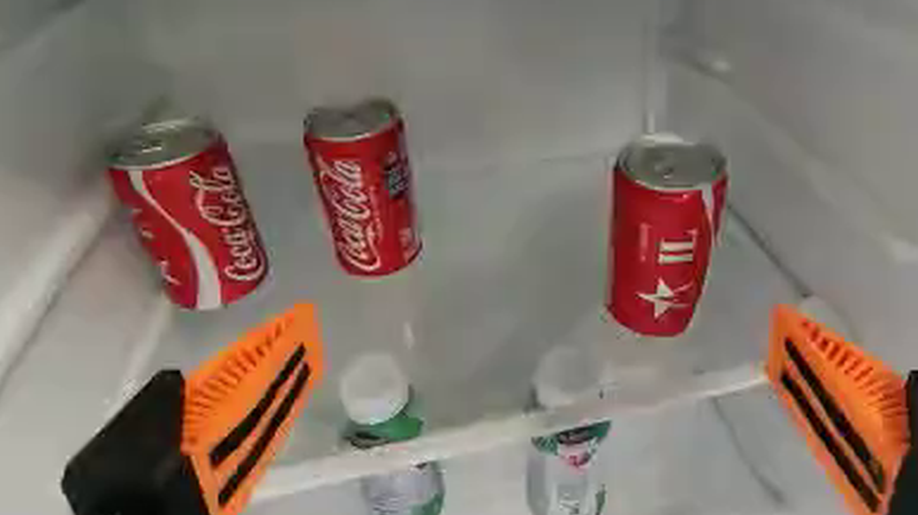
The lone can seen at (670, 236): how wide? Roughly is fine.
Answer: About 55 millimetres
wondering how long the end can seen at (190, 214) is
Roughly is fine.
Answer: About 111 millimetres
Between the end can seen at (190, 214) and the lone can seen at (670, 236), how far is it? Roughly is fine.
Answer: About 254 millimetres
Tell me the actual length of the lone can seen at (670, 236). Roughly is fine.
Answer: About 111 millimetres
